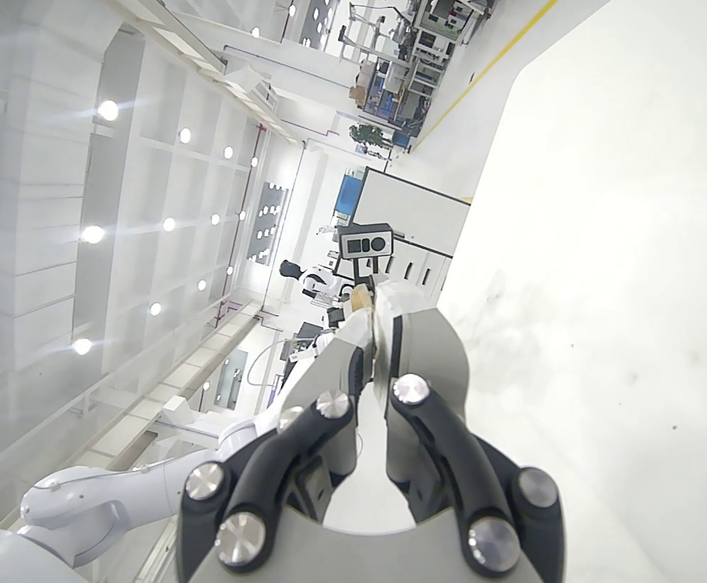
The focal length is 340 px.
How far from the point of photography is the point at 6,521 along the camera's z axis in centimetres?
310.9

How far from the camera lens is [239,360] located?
22.181ft

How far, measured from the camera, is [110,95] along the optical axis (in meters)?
3.568

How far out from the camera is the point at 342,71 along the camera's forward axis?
5596mm

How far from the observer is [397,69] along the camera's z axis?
592.0 centimetres

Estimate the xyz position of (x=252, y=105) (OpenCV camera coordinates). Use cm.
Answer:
(-167.6, -314.8, 577.6)

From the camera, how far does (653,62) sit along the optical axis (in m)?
0.270

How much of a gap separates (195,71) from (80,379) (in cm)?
438.0

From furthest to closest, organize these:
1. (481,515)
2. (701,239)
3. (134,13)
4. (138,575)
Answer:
(138,575)
(134,13)
(701,239)
(481,515)

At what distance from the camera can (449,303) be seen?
617 mm

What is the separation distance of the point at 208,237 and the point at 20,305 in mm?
3231

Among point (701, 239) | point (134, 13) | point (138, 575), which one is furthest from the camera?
point (138, 575)

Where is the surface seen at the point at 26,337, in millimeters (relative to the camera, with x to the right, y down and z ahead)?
(-3391, 460, 3289)

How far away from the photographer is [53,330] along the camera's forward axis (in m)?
3.586

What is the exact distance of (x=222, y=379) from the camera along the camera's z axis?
6685mm

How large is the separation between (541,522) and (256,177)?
7.418 meters

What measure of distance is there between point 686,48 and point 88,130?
4.553 meters

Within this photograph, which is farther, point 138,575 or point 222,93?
point 222,93

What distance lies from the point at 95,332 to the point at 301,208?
13.926 ft

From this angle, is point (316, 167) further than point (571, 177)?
Yes

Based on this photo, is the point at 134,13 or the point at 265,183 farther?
the point at 265,183

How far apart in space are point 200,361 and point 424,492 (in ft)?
22.368

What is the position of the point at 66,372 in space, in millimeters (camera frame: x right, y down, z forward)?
(-3454, 959, 3871)
